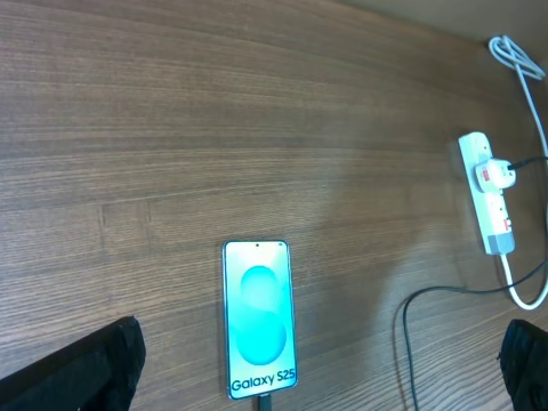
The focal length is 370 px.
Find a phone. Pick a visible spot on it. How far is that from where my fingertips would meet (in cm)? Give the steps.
Where the fingertips would meet: at (324, 337), depth: about 9.5 cm
Phone: at (257, 277), depth: about 36.7 cm
Ahead = object depth - fingertip depth = 36.7 - 9.5 = 27.2 cm
Right of the fingertips: about -6.9 cm
Down from the fingertips: about 3.7 cm
Total distance = sqrt(ahead^2 + right^2 + down^2) = sqrt(27.2^2 + (-6.9)^2 + 3.7^2) = 28.3 cm
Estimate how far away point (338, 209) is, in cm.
45.2
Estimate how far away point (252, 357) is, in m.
0.346
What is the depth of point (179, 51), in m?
0.386
